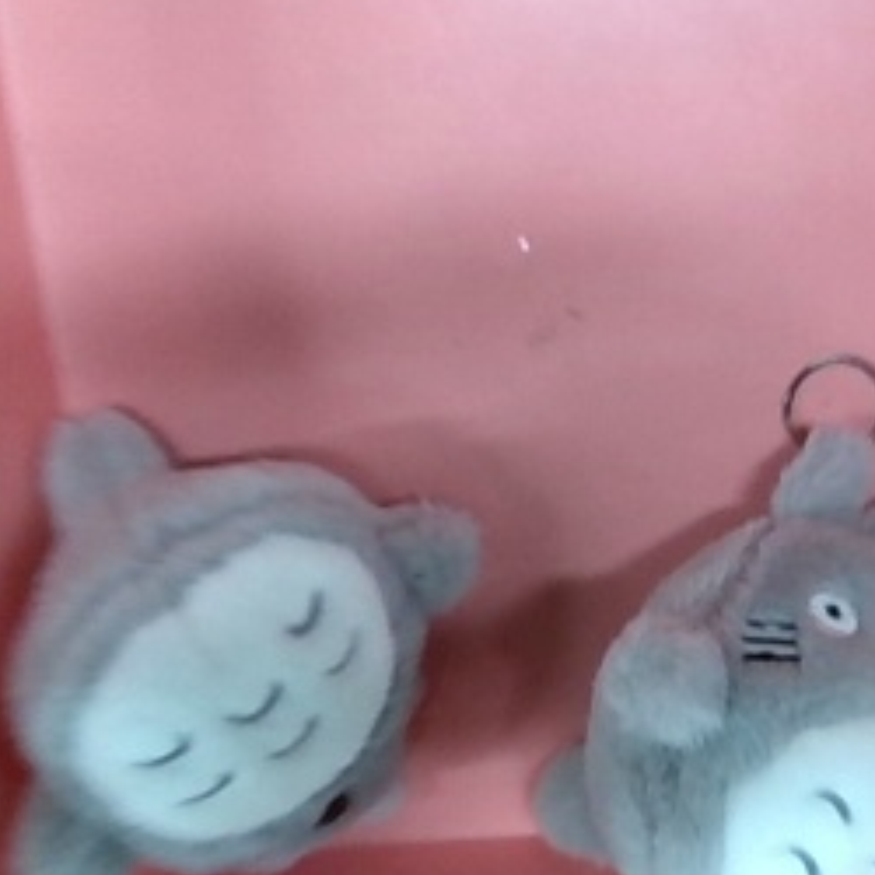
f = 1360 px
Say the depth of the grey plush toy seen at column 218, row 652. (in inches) 10.3in
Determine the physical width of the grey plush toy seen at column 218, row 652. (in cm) 8.2cm
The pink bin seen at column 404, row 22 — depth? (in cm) 28.7cm
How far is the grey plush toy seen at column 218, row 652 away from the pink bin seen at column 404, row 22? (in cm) 13.5cm
